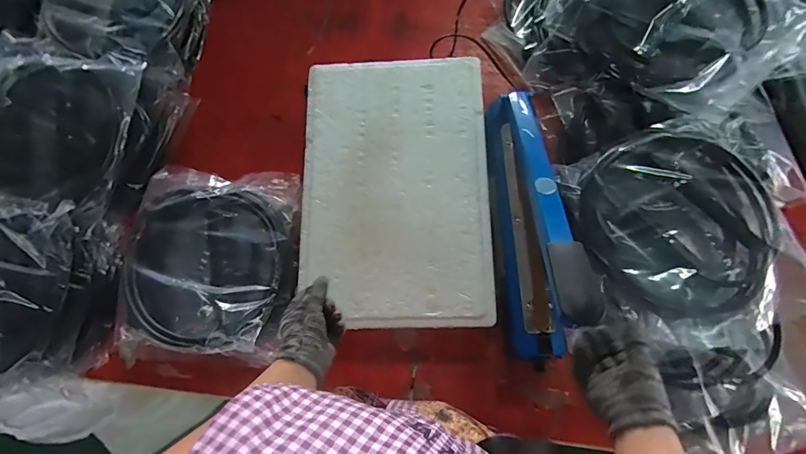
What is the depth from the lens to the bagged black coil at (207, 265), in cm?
61.4
